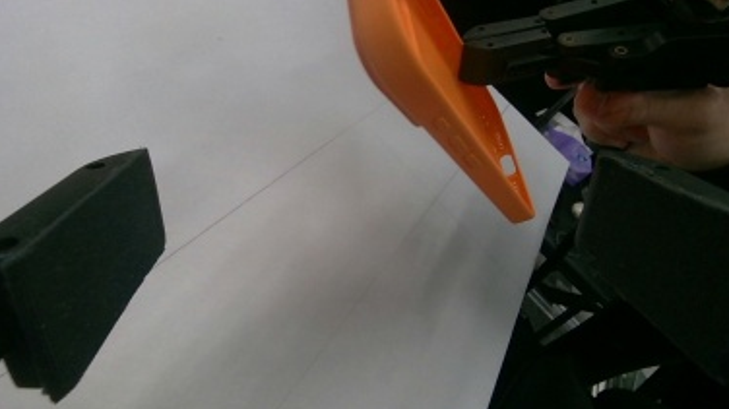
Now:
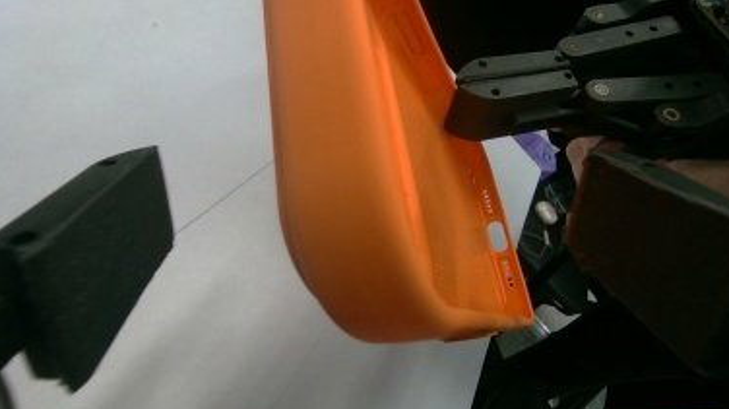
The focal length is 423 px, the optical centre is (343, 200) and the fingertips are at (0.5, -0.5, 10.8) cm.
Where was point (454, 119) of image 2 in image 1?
[464, 69]
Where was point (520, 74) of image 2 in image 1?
[509, 33]
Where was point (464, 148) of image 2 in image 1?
[476, 94]
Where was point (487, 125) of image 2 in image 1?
[488, 71]
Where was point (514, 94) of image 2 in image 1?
[503, 45]
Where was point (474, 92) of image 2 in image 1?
[474, 45]
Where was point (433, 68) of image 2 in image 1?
[444, 30]
